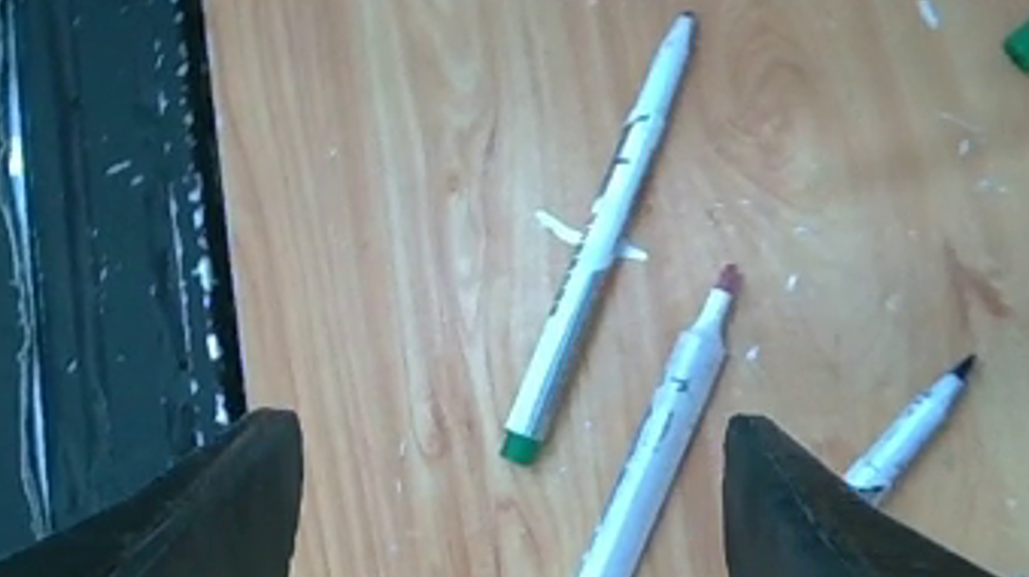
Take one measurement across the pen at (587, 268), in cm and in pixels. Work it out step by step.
True span ~ 12.9 cm
Endpoints: (512, 461), (688, 14)
Apparent span = sqrt((688 - 512)**2 + (461 - 14)**2) = 480 px
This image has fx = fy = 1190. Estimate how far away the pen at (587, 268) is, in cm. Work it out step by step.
Depth = focal length * true span / apparent span = 1190 * 12.9 / 480 = 32.0 cm
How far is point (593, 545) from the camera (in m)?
0.296
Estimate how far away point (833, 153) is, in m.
0.308
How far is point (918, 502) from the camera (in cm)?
28.4
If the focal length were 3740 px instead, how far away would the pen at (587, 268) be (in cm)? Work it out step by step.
Depth = focal length * true span / apparent span = 3740 * 12.9 / 480 = 100.5 cm
